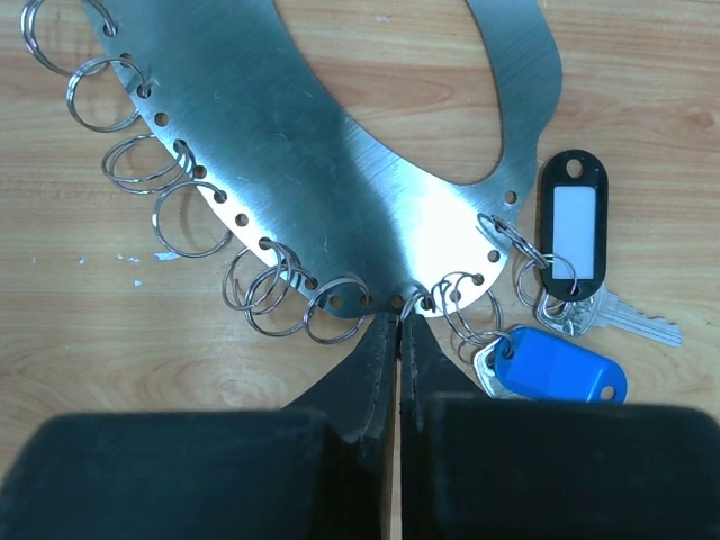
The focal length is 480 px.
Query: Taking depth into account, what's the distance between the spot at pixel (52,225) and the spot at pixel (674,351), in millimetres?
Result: 206 mm
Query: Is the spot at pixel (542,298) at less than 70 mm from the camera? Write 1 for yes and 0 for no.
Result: 0
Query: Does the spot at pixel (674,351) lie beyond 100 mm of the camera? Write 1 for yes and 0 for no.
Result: 1
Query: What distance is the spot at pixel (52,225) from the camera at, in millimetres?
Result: 156 mm
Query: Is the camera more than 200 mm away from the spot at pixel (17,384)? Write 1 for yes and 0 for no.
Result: 0
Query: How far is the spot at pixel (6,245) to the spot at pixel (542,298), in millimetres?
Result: 170 mm
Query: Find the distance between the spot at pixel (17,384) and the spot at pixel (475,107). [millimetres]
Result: 170 mm
